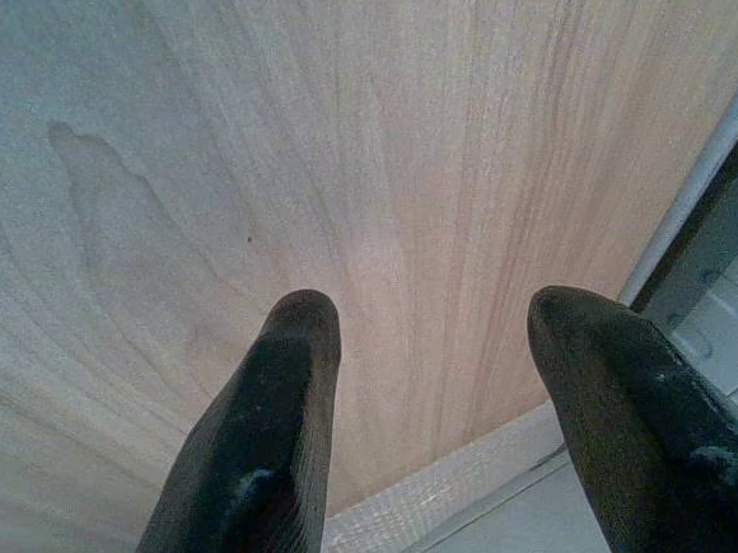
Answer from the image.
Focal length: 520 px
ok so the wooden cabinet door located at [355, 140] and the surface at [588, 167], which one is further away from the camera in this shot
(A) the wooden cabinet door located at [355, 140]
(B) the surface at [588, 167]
(B) the surface at [588, 167]
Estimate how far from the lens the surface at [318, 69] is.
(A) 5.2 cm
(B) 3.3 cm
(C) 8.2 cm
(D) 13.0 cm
(D) 13.0 cm
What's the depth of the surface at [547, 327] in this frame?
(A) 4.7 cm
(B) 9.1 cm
(B) 9.1 cm
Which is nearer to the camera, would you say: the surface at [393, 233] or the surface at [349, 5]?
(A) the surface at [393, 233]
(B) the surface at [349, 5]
(B) the surface at [349, 5]
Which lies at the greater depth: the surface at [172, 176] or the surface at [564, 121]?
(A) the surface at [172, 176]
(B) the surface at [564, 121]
(B) the surface at [564, 121]
